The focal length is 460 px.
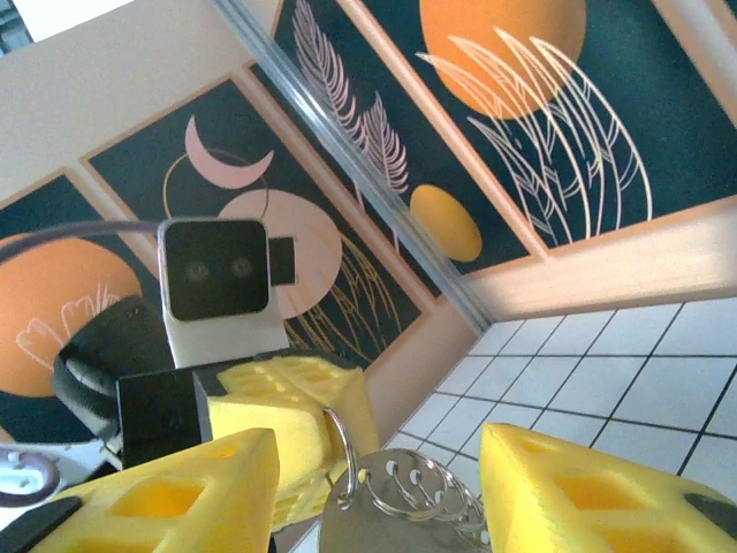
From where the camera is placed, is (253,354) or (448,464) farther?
(448,464)

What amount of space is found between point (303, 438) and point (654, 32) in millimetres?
516

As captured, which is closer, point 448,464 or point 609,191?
point 609,191

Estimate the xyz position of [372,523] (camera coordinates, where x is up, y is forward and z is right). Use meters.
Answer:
(-0.057, 0.106, 0.001)

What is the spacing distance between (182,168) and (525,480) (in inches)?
34.47

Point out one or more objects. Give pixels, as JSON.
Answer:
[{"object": "keyring", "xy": [403, 490]}]

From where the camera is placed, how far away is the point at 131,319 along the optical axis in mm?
246

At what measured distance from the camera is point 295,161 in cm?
90.8

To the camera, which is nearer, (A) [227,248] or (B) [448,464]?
(A) [227,248]

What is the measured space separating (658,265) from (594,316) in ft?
0.415

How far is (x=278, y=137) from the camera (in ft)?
2.961

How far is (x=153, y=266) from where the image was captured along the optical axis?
78.9cm

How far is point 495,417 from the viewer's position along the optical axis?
65.5cm

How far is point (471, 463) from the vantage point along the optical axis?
605mm

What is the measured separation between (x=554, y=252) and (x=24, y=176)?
86.5cm

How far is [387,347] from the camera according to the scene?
3.005 ft

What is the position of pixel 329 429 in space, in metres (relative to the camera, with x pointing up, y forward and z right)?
(-0.038, 0.118, -0.010)

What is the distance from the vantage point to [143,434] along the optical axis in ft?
0.560
